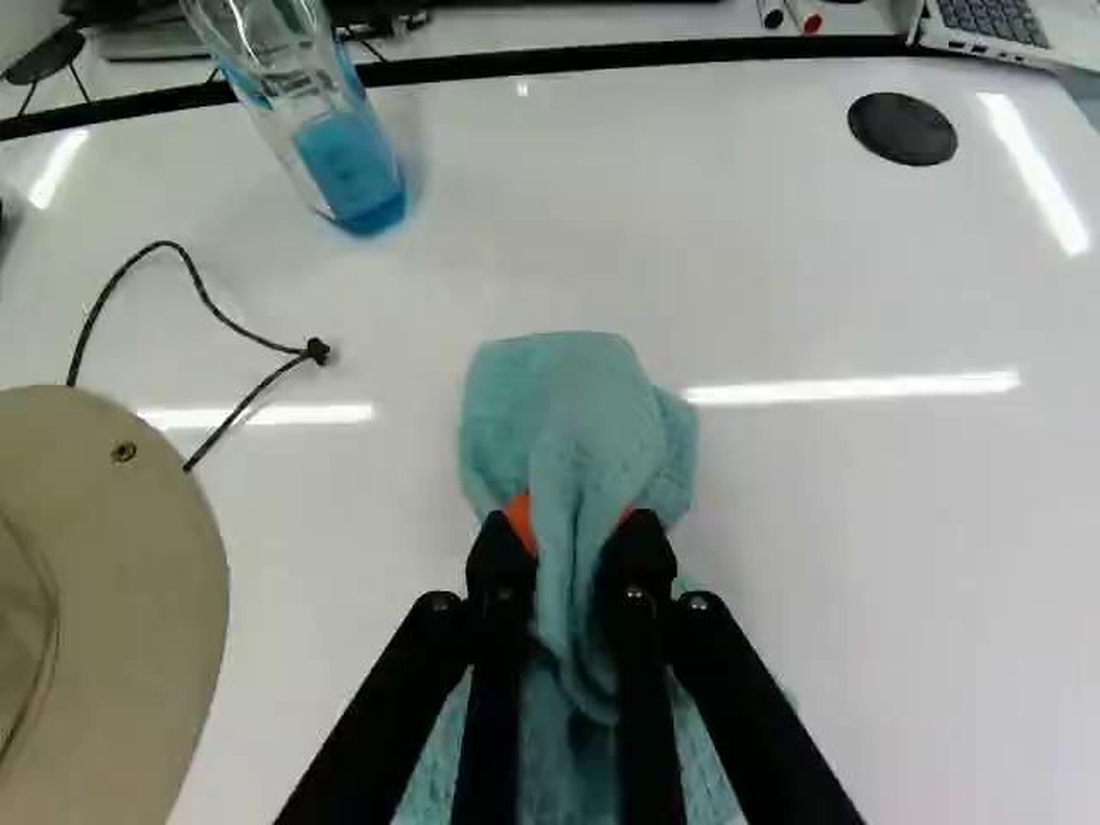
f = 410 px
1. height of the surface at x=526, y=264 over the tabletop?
approximately 0.0 centimetres
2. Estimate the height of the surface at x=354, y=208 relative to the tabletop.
approximately 2.6 centimetres
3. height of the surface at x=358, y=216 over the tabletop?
approximately 1.9 centimetres
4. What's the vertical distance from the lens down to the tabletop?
approximately 23.9 centimetres
